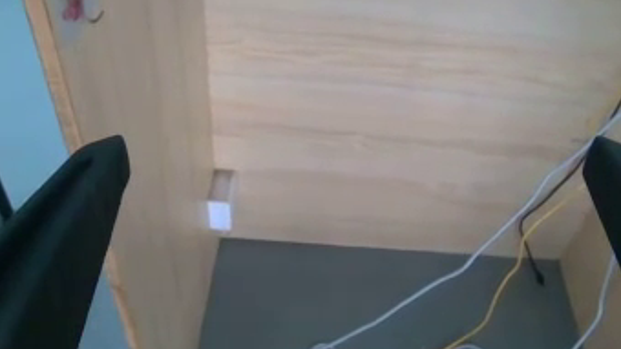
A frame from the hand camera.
Input: What depth would a depth sensor at the camera report for pixel <452, 223>?
Output: approx. 1257 mm
Input: Check whether the distance from the camera to pixel <512, 218> exceeds 670 mm. Write 1 for yes and 0 for no.
Output: 1
Input: Give me the depth of pixel <375, 189>.
Output: approx. 1186 mm
Input: I'd like to know the distance between pixel <375, 189> and pixel <452, 223>.
Output: approx. 195 mm
Input: Pixel <331, 154> vs pixel <167, 95>: is the first one farther from the camera? Write 1 for yes and 0 for no.
Output: 1
